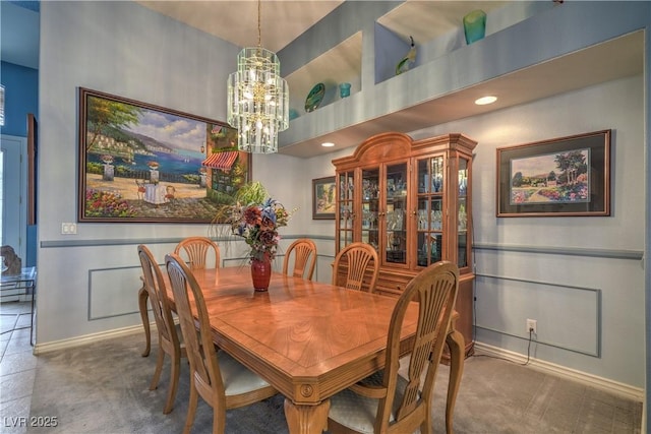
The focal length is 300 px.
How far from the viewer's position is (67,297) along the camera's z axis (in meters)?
2.84

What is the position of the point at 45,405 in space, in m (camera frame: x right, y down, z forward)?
(-1.77, 1.19, 1.92)

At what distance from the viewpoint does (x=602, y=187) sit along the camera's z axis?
2.16m

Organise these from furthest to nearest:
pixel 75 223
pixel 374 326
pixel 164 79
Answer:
pixel 164 79 → pixel 75 223 → pixel 374 326

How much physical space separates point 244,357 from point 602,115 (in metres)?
2.81

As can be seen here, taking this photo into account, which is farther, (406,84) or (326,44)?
(326,44)

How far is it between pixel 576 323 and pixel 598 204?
0.90 meters

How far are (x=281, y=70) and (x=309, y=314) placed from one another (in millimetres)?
3572

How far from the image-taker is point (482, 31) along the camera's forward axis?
2.36m

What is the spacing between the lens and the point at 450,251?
255cm

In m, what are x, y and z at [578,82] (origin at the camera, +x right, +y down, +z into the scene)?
(1.81, -0.96, 2.17)

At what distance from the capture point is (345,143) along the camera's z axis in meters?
3.81

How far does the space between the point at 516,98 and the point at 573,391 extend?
2.19 m

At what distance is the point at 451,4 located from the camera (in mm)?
2693

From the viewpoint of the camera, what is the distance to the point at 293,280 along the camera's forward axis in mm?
2441

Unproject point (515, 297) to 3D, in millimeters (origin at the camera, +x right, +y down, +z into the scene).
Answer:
(1618, 685, 2588)

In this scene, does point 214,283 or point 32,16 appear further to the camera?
point 32,16

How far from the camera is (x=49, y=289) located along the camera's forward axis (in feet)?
9.04

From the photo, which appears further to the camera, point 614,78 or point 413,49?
point 413,49

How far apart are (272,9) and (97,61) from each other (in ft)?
6.09

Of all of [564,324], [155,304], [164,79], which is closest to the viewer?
[155,304]

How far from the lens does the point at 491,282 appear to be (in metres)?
2.73

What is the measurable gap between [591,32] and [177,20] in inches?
154
